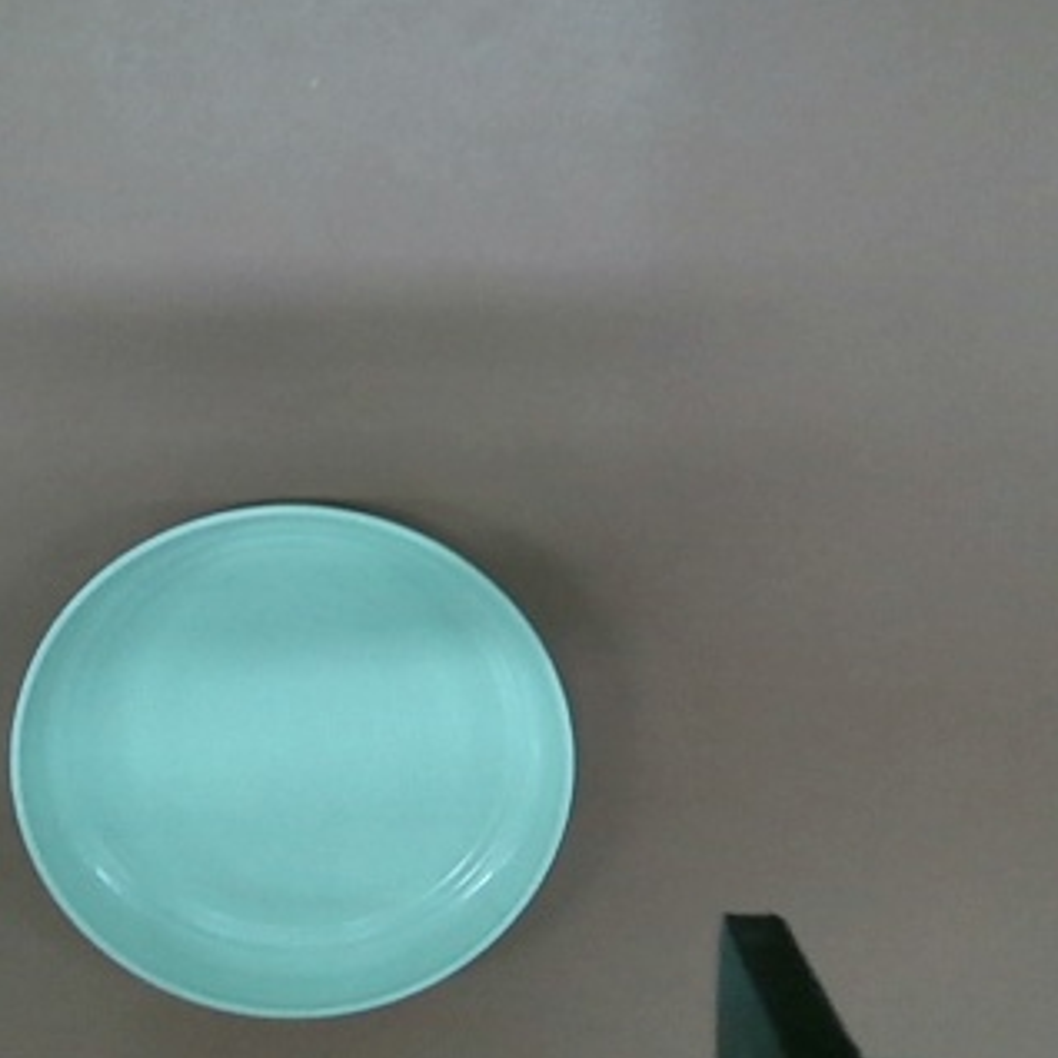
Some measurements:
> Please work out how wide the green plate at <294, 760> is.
It measures about 196 millimeters.
